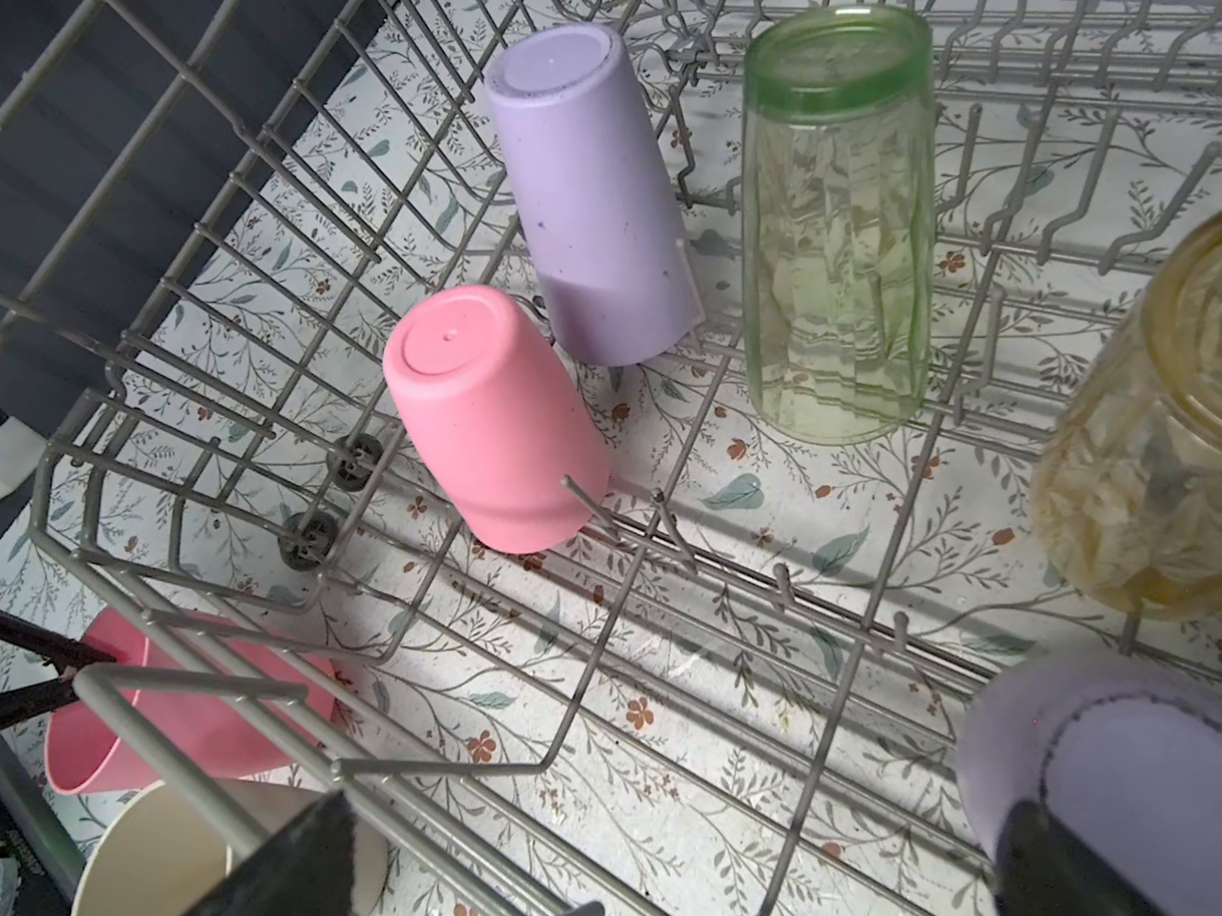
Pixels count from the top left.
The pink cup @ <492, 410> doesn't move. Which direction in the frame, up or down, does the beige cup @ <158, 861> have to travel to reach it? up
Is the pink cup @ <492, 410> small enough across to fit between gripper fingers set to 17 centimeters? yes
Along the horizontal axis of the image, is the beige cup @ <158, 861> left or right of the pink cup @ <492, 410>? left
